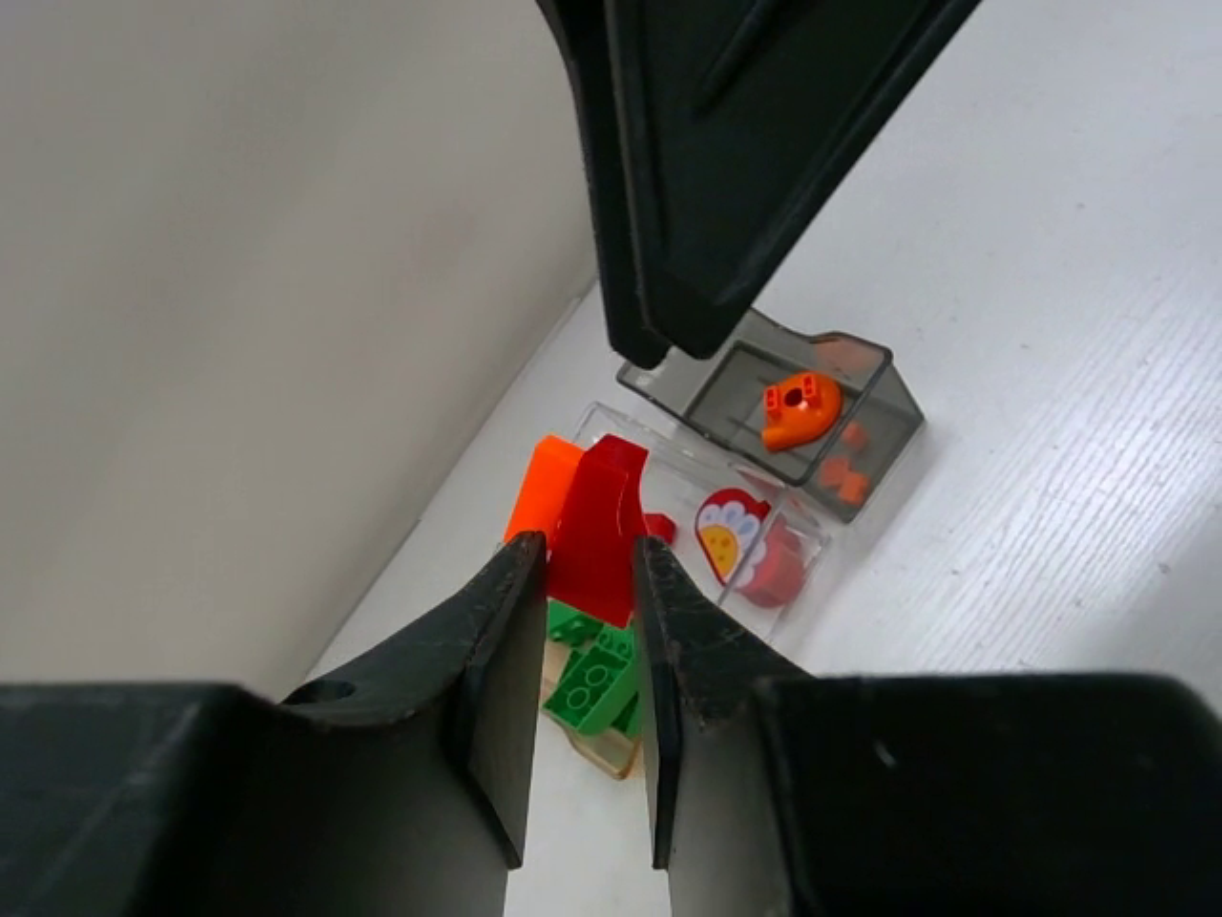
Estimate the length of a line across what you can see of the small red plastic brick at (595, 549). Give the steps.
Physical span ≈ 3.5 cm
Edge pixels: (586, 612), (612, 438)
Span in the image = √((612 − 586)² + (612 − 438)²) = 176 px
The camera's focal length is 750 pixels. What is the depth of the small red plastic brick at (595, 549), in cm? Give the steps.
Distance = focal length × physical span / span in the image = 750 × 3.5 / 176 = 14.9 cm
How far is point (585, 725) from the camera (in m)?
0.39
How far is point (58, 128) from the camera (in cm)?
42.2
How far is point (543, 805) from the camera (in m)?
0.44
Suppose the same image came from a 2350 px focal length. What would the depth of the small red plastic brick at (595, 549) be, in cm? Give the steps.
Distance = focal length × physical span / span in the image = 2350 × 3.5 / 176 = 46.7 cm
